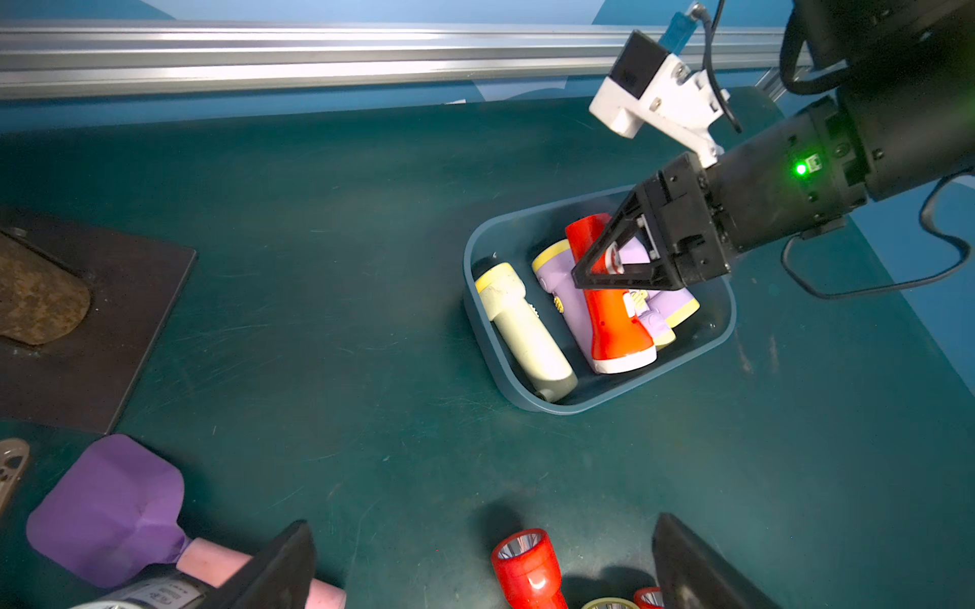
If the red flashlight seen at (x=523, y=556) and the pink handle exchange spots in this image, where does the pink handle sit relative to the red flashlight, right or left? Answer: right
With a barrier placed midway between the pink handle and the red flashlight, which side of it in the image, left or right, would the arm reach to grab the pink handle? Answer: left
